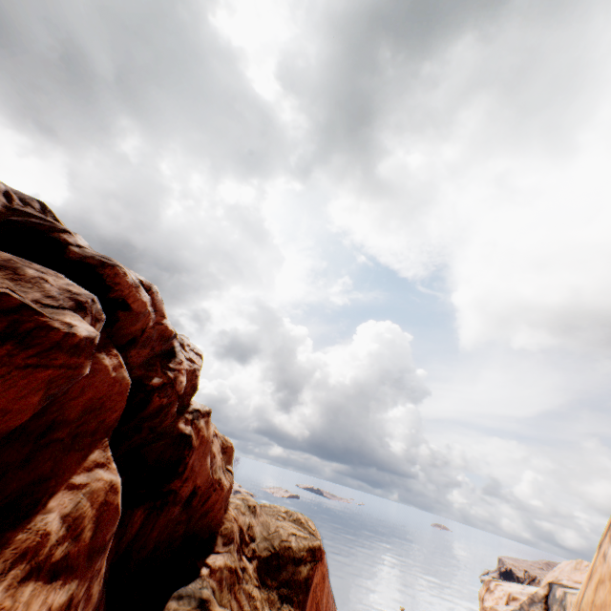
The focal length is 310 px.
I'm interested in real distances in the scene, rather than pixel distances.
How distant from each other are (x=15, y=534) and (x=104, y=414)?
10.8 ft

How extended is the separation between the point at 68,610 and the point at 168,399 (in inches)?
271

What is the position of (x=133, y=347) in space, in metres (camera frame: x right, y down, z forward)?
(-6.28, 1.51, 11.13)

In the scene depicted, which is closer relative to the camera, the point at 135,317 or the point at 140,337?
the point at 135,317

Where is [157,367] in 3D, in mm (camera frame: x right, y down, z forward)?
(-6139, 2546, 12633)

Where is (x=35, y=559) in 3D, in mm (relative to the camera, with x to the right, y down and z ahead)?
(-5066, 4779, 5738)

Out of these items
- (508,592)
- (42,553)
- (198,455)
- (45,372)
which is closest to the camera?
(45,372)

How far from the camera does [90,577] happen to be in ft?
24.0

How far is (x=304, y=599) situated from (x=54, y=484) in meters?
15.6

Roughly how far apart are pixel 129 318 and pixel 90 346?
3982 millimetres

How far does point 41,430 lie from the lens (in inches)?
280

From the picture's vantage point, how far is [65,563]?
20.8 feet

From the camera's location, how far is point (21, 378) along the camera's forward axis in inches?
204

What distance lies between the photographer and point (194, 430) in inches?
557

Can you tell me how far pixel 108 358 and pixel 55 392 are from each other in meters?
2.39

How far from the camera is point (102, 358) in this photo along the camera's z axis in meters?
8.30

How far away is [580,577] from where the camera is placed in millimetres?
23047

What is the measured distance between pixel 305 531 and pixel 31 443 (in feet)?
69.7

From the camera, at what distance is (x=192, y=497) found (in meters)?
14.4

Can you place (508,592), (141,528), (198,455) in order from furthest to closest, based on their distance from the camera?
(508,592), (198,455), (141,528)

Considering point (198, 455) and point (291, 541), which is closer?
point (198, 455)

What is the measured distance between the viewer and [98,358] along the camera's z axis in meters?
8.19

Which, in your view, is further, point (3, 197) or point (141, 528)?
point (141, 528)
